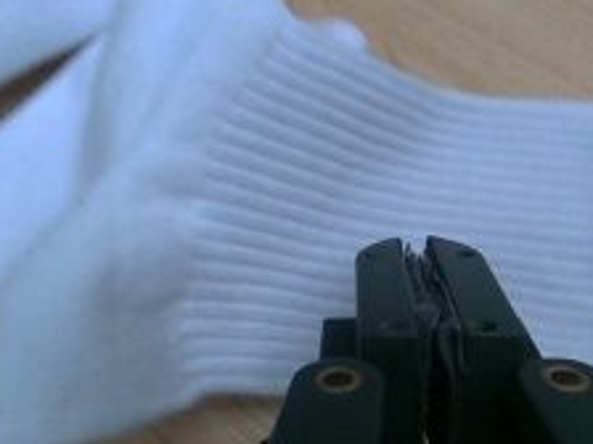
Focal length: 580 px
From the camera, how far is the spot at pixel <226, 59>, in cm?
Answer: That's 11.4 centimeters.
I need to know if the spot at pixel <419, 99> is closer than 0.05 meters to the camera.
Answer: no
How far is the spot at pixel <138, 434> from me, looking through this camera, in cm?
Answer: 9.4 centimeters, roughly.
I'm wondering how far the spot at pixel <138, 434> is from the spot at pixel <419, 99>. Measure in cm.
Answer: It's about 7.9 centimeters.
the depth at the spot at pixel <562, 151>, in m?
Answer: Maybe 0.126 meters.
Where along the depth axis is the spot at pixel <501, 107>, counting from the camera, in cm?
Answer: Its depth is about 13.3 centimeters.
